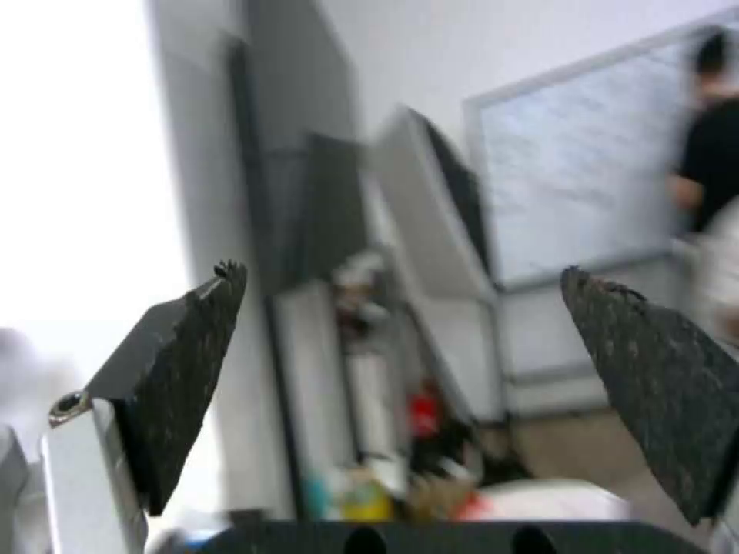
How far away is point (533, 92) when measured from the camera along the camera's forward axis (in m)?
2.466

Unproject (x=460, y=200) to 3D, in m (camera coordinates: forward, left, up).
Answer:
(1.519, -0.370, 0.235)

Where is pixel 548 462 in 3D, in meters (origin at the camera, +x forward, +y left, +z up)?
(2.356, -1.133, -0.876)

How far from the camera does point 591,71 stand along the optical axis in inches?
92.91

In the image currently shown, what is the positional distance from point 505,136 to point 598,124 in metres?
0.570

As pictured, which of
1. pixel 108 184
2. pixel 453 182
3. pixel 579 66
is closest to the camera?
pixel 108 184

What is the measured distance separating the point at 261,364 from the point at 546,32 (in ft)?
8.221

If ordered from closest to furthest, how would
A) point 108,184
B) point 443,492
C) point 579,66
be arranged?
1. point 108,184
2. point 443,492
3. point 579,66

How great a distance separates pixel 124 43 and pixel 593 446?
2799 millimetres

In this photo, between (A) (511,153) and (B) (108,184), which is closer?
(B) (108,184)

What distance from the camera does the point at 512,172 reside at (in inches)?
100.92

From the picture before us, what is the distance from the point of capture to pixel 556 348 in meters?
2.735

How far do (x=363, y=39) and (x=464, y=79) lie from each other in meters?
0.769

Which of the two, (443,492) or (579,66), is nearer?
(443,492)

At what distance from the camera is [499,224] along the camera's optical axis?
2.609 metres

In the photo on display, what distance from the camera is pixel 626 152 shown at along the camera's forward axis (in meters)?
2.367

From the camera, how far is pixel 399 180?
1.645m

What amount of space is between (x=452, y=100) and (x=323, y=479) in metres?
2.212

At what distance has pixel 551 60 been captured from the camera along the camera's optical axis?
8.027ft

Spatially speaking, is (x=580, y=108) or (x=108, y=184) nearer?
(x=108, y=184)

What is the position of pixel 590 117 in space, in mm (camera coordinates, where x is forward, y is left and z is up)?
(2396, -1423, 776)

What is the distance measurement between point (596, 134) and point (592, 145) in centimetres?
5.4

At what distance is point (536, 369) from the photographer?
278.4cm
